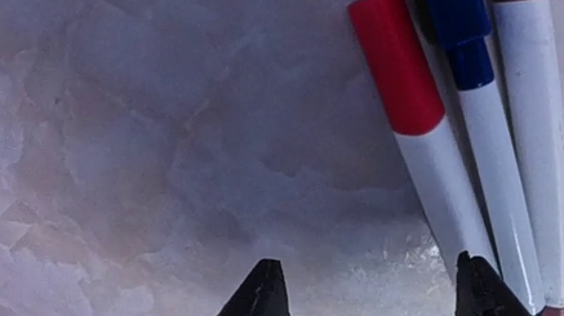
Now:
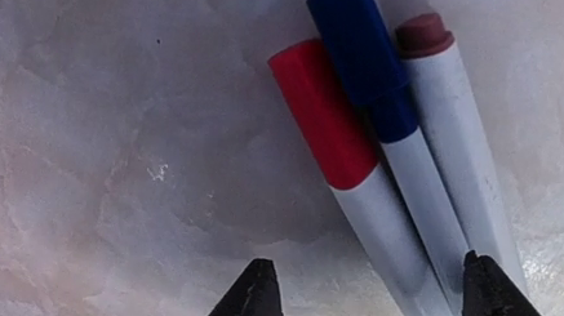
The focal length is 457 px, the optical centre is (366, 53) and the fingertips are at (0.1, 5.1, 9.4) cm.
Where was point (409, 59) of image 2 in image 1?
[505, 2]
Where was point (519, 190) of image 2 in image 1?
out of view
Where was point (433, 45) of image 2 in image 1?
out of view
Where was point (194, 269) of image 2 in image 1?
[272, 219]
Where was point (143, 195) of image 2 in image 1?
[228, 137]
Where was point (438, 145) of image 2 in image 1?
[518, 87]
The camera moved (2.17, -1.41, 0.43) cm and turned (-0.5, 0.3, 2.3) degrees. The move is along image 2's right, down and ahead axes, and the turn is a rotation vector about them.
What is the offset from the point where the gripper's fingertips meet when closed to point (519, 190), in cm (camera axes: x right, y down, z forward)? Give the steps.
In image 1: out of view, so can't triangulate
Depth by eye ≈ 10.8 cm
Right of the camera ≈ 3.9 cm
Down from the camera ≈ 3.5 cm
Offset = (right, down, depth) - fingertips = (3.9, 3.5, 10.8) - (0.1, 5.1, 9.4) = (3.8, -1.6, 1.4) cm
Is that point where the fingertips would close? no
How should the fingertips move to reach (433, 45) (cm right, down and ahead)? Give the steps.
In image 1: out of view, so can't triangulate
Depth by eye ≈ 9.1 cm
Right of the camera = (x - centre x) * depth / focal length = (433 - 366) * 9.1 / 457 = 1.3 cm
Down from the camera = (y - centre y) * depth / focal length = (45 - 53) * 9.1 / 457 = -0.2 cm
Offset = (right, down, depth) - fingertips = (1.3, -0.2, 9.1) - (0.1, 5.1, 9.4) = (1.2, -5.3, -0.3) cm
Is that point where the fingertips would close? no
